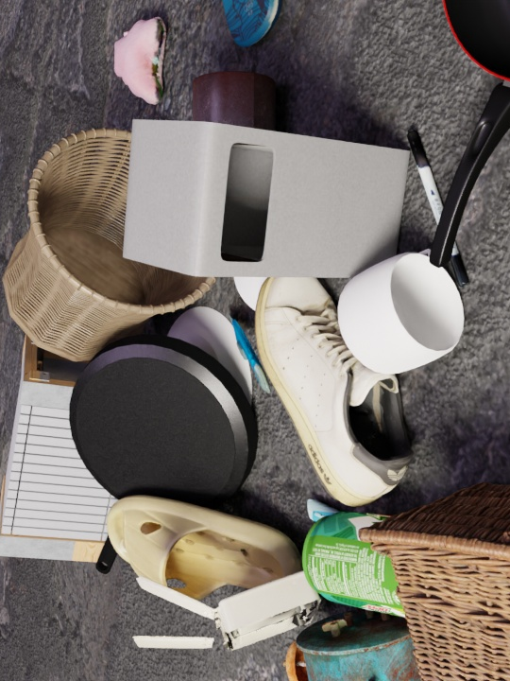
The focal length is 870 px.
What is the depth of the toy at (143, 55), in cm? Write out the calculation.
Edge pixels: (154, 17), (148, 103)
True size parallel to the image plane: about 10.8 cm
Size in pixels = sqrt((154 - 148)^2 + (103 - 17)^2) = 86 px
Distance = focal length * true size / size in pixels = 870 * 10.8 / 86 = 109.3 cm
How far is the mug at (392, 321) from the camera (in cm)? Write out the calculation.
Edge pixels: (336, 313), (464, 313)
True size parallel to the image plane: about 10.9 cm
Size in pixels = 464 - 336 = 128 px
Distance = focal length * true size / size in pixels = 870 * 10.9 / 128 = 74.1 cm
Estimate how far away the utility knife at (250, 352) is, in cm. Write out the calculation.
Edge pixels: (231, 318), (268, 393)
True size parallel to the image plane: about 8.7 cm
Size in pixels = sqrt((268 - 231)^2 + (393 - 318)^2) = 84 px
Distance = focal length * true size / size in pixels = 870 * 8.7 / 84 = 90.1 cm
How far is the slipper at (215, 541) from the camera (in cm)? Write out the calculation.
Edge pixels: (106, 515), (300, 570)
True size parallel to the image plane: about 22.0 cm
Size in pixels = sqrt((300 - 106)^2 + (570 - 515)^2) = 202 px
Distance = focal length * true size / size in pixels = 870 * 22.0 / 202 = 94.8 cm
